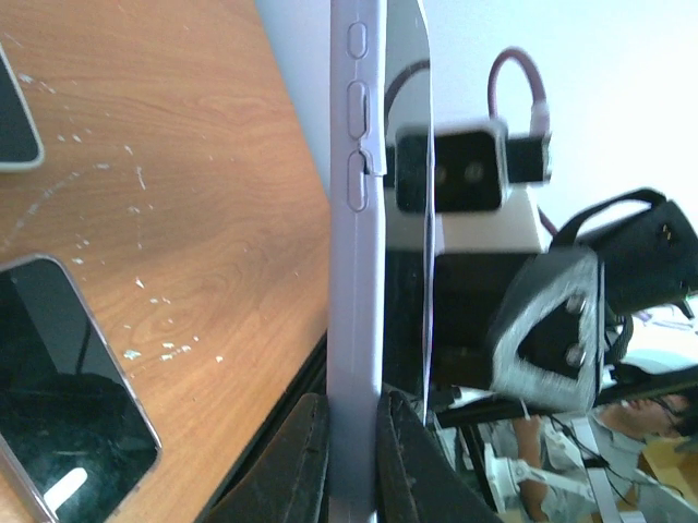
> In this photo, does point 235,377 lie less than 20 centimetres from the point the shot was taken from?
no
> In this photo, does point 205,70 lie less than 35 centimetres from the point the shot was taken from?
no
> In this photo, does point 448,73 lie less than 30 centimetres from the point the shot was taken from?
no
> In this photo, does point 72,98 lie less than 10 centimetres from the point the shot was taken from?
no
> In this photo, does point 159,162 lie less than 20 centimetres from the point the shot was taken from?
no
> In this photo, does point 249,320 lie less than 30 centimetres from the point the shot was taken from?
no
